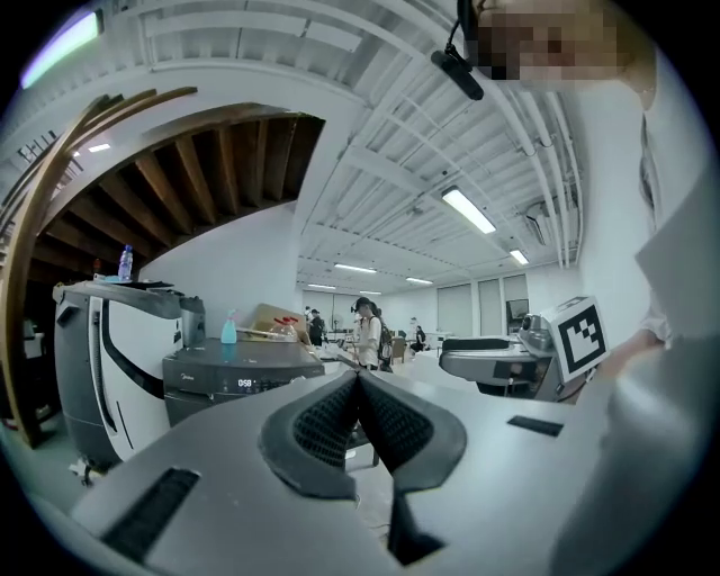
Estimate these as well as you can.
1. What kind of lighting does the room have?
The room is lit by bright white light fixtures on the ceiling.
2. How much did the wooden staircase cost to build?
Can't tell from the photo.
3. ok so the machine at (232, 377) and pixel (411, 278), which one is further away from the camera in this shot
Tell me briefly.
Looks like pixel (411, 278).
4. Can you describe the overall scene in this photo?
This is a wide fisheye view of a large indoor room with white walls and exposed pipes and beams on the ceiling. A wooden staircase rises on the left above some grey and white equipment, and gripper jaws fill the lower middle. Several people are in the background, and a person with a blurred-out face is close to the camera at the upper right.
